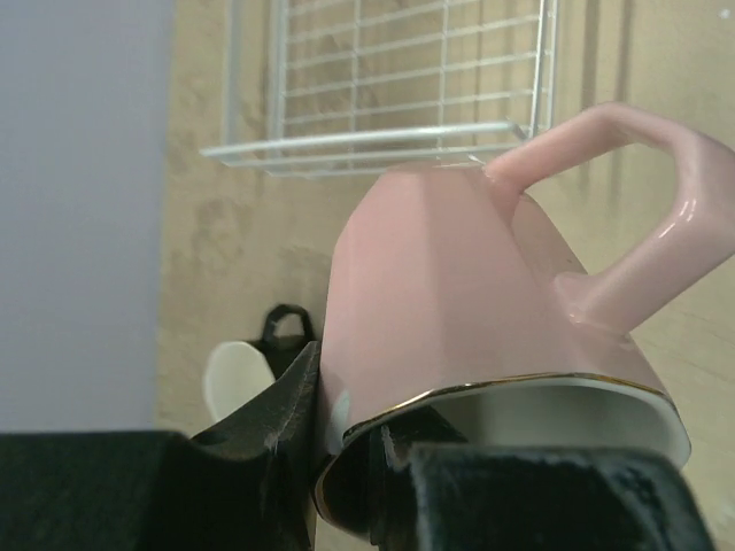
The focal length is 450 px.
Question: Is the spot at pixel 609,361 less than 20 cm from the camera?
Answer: Yes

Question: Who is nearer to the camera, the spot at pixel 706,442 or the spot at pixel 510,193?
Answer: The spot at pixel 510,193

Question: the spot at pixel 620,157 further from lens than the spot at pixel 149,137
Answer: No

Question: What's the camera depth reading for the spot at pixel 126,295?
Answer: ~58.5 cm

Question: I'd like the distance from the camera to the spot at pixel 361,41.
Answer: ~44.6 cm

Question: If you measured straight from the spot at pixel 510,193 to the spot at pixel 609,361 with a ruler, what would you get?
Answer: ~6.3 cm

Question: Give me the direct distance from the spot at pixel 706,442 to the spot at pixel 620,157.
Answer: ~21.4 cm

